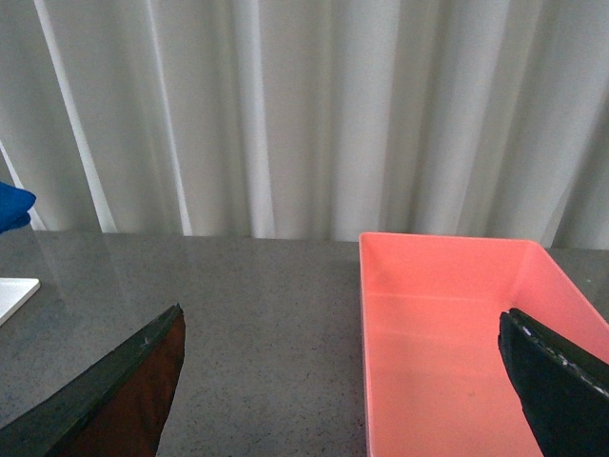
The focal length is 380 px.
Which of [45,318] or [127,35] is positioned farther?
[127,35]

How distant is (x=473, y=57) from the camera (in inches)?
21.04

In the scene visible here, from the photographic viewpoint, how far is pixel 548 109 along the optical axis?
587 mm

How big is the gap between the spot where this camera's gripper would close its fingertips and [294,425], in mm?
345

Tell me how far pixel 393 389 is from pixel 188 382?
237 millimetres

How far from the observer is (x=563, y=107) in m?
0.572

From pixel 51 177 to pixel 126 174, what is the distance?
153 mm

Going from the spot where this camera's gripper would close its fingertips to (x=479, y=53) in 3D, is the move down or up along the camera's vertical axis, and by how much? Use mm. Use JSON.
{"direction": "up", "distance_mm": 275}

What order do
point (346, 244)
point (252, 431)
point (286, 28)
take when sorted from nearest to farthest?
1. point (252, 431)
2. point (286, 28)
3. point (346, 244)

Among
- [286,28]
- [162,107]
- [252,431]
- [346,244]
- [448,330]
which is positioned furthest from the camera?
[346,244]

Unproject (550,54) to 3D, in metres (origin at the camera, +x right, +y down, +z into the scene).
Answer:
(0.367, -0.267, 0.560)

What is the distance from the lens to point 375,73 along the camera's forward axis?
1.862ft

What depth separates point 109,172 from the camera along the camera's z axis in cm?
69.5

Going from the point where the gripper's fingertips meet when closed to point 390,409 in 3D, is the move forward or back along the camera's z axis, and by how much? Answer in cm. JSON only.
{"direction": "forward", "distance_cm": 30.4}

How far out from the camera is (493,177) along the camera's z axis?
0.669 metres

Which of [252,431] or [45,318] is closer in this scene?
[252,431]

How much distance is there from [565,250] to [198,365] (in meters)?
0.667

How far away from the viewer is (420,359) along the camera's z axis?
1.522ft

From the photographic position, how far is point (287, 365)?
18.27 inches

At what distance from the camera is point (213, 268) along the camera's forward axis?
0.650 m

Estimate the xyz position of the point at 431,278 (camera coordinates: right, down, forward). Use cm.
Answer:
(18.7, 6.7, 55.7)

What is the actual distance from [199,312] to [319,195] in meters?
0.308

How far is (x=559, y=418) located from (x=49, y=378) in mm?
532

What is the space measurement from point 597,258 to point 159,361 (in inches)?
31.76

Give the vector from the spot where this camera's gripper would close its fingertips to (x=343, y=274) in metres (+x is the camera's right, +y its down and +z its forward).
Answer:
(0.057, 0.047, 0.534)

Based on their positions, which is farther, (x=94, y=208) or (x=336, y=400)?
(x=94, y=208)

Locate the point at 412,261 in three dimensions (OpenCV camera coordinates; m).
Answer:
(0.156, 0.041, 0.547)
